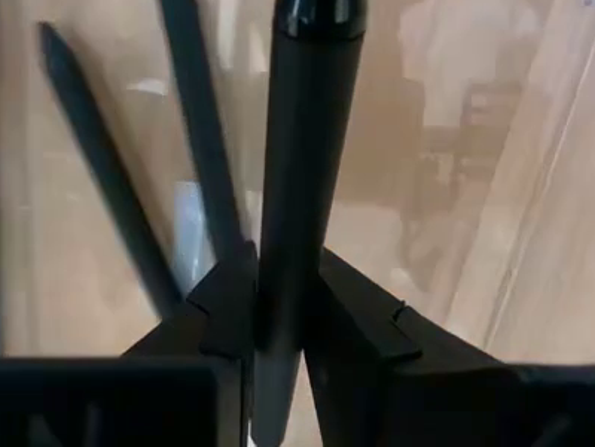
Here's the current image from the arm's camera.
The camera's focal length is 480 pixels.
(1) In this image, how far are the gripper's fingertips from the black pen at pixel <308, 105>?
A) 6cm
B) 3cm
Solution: A
